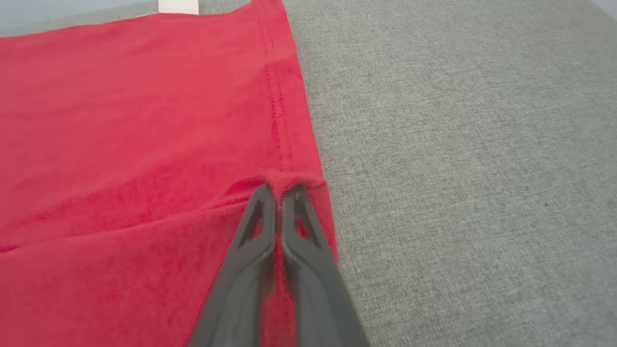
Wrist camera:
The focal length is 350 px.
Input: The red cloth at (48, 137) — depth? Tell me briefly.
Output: About 16.4 centimeters.
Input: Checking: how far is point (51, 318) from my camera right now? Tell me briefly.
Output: Roughly 11.4 centimeters.
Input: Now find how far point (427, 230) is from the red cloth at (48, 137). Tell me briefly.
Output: 17.9 centimeters or so.
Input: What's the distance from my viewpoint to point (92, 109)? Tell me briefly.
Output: Roughly 17.7 centimeters from the viewpoint.
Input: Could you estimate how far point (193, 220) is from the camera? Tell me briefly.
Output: I'd say 13.3 centimeters.
